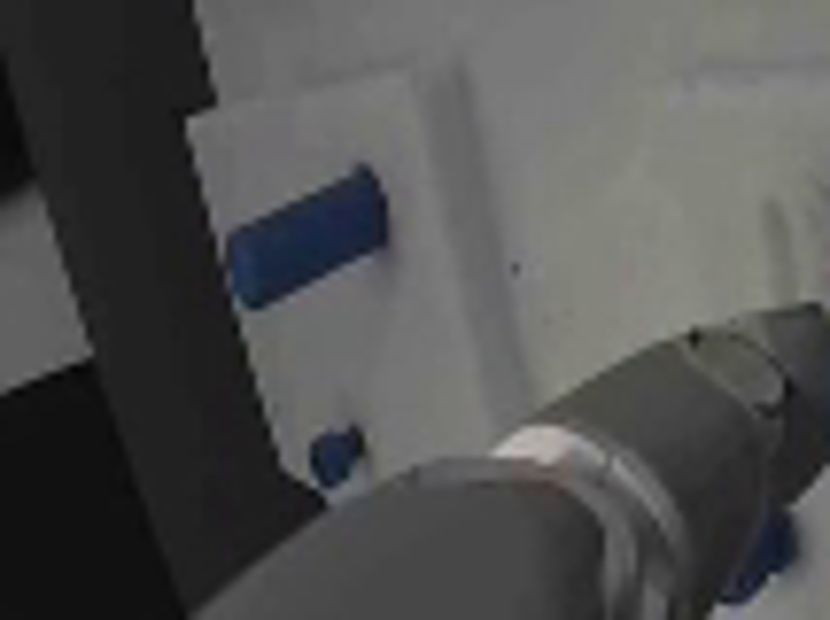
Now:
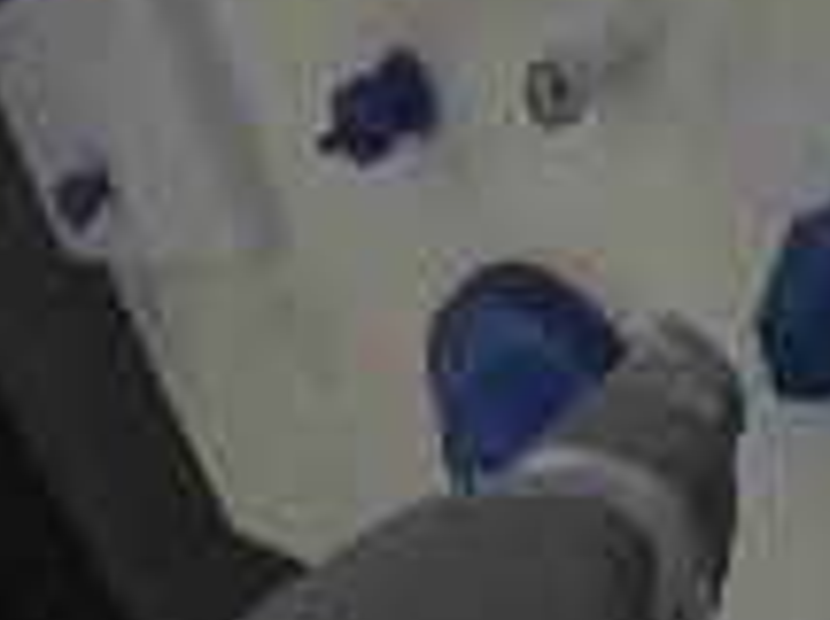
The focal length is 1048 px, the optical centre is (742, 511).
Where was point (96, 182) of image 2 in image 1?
[351, 441]
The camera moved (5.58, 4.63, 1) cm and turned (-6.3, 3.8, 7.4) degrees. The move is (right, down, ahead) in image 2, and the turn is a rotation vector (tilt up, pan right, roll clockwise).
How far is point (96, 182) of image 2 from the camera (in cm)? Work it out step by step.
Same point in image 1: (351, 441)
Lens distortion: too large to triangulate
Depth ≈ 26.4 cm
